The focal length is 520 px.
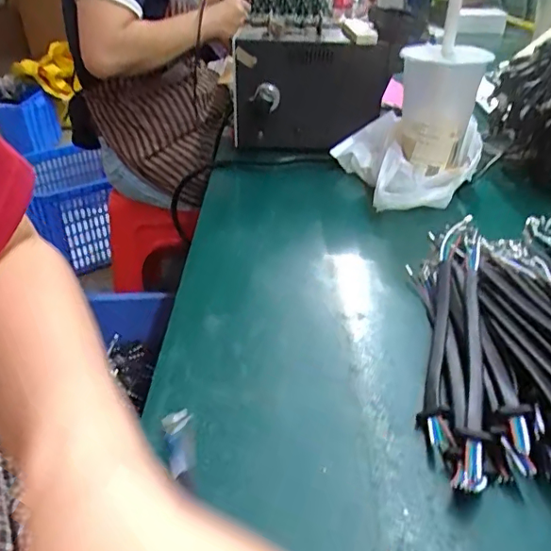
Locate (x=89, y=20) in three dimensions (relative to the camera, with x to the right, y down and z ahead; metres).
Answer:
(-0.301, -0.412, 0.847)

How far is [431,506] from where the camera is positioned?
0.268 m

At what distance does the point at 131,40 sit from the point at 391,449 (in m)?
0.805

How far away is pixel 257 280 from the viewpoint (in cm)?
43.6

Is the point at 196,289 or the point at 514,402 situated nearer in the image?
the point at 514,402

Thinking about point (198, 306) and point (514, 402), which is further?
point (198, 306)

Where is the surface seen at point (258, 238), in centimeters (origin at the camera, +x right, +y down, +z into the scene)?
(-1.6, -3.6, 51.3)

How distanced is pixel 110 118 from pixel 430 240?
803mm

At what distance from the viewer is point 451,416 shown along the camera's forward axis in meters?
0.300

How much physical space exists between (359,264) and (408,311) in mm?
80

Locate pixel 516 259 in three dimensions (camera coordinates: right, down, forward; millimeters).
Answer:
(191, -12, 414)

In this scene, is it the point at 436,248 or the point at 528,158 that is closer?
the point at 436,248

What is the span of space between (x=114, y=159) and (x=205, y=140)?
0.650ft

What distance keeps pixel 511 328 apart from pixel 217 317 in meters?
0.206

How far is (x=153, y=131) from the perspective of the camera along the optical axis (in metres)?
1.038

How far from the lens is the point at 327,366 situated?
36.1cm

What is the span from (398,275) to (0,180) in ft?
1.000

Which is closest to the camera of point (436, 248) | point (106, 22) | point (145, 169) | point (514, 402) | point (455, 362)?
point (514, 402)

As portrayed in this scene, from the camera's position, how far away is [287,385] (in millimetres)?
346

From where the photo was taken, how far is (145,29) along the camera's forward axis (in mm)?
866

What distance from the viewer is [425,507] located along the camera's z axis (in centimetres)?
26.7

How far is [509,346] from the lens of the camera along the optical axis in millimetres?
339

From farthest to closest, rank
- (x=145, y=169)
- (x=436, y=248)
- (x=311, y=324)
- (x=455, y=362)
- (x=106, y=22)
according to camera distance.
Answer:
(x=145, y=169)
(x=106, y=22)
(x=436, y=248)
(x=311, y=324)
(x=455, y=362)
